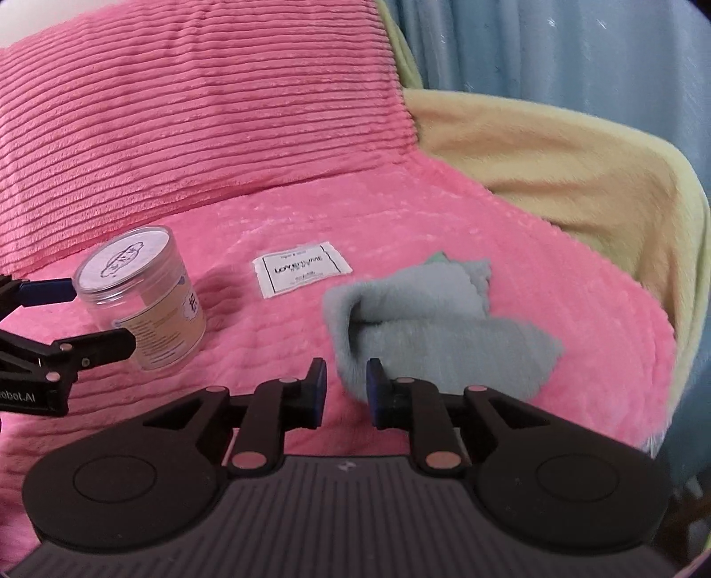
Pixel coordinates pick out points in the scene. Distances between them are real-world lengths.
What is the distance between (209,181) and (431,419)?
0.487 meters

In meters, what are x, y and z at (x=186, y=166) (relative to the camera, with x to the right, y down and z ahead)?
(-0.247, -0.186, 0.433)

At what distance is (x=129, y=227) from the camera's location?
1.425 feet

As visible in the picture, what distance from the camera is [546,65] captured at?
375 mm

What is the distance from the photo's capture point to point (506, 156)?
40.7 centimetres

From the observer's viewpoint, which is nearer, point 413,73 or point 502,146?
point 502,146

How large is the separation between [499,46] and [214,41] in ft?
1.771

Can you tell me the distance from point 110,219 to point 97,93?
0.677 feet

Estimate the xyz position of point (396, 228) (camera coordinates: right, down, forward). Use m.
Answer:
(0.051, -0.068, 0.360)

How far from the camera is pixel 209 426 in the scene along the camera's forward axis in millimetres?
67

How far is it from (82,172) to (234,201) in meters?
0.260

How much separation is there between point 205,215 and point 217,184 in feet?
0.189

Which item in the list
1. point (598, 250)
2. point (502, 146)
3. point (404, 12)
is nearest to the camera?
point (598, 250)

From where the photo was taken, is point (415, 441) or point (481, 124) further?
point (481, 124)

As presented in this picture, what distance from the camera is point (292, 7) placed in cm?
42.3

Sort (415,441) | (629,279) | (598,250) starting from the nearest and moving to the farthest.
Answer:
1. (415,441)
2. (629,279)
3. (598,250)

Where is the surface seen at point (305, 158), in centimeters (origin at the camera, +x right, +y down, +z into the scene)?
(-7.2, -21.5, 51.1)

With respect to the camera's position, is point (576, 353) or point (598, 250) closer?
point (576, 353)

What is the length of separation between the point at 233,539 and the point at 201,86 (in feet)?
1.796

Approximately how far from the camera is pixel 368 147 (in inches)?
21.73

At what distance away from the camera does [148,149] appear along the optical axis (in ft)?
1.305

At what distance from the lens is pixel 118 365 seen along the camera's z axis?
0.220 m

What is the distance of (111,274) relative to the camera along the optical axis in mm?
179
